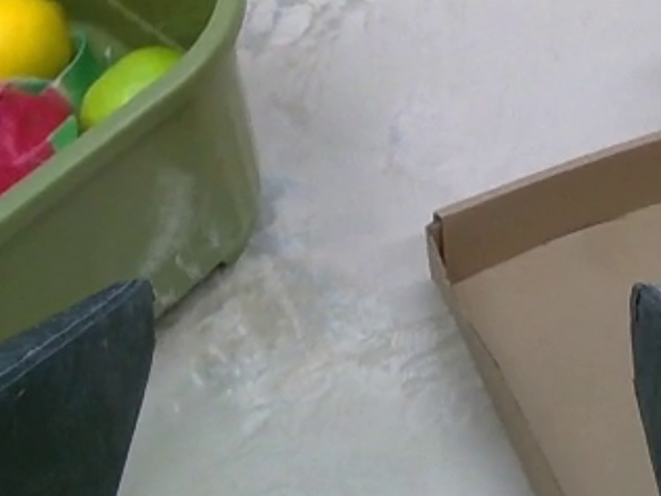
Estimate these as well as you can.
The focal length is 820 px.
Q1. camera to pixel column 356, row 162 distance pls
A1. 19.2 in

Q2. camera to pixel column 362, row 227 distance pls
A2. 18.2 in

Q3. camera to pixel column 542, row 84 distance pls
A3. 19.7 in

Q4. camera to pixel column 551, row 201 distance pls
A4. 16.1 in

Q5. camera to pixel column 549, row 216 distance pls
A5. 16.5 in

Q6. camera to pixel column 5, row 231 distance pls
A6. 11.4 in

